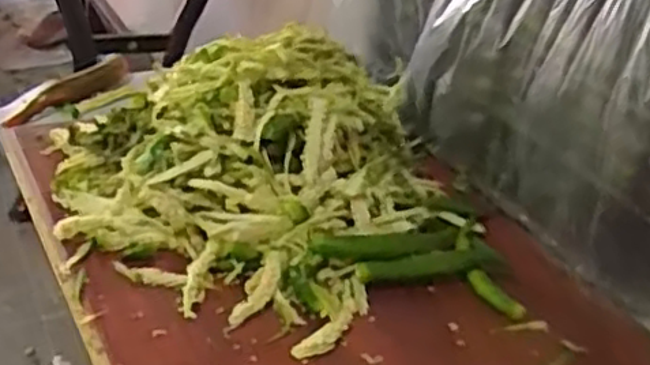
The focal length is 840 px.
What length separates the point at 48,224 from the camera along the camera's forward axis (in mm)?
676

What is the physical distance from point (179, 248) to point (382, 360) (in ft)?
0.59

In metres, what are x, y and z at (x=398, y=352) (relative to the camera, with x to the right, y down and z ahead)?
(0.052, 0.120, 0.602)

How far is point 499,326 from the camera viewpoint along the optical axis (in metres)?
0.63

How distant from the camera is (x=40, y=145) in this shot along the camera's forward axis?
75.3cm

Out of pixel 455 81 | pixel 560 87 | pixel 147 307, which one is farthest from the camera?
pixel 455 81

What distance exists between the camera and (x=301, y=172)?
0.70m

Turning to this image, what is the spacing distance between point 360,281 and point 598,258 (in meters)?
0.22

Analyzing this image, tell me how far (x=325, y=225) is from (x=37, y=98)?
355 mm

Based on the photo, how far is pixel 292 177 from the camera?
2.295 ft

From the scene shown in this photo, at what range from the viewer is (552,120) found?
68.1 centimetres

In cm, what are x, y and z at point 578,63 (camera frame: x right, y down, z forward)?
(19.3, -9.1, 65.2)

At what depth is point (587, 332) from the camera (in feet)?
2.13

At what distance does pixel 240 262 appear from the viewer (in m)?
0.64

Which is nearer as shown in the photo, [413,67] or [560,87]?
[560,87]

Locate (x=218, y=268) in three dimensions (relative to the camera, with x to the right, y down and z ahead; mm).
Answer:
(-81, 66, 640)

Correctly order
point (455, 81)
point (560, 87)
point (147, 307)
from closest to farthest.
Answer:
point (147, 307) < point (560, 87) < point (455, 81)

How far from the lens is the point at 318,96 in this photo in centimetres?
72.1

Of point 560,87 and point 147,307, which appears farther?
point 560,87

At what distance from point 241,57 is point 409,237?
21.4 cm

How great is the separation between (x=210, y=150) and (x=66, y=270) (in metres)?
0.15

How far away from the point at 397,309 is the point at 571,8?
0.26 meters
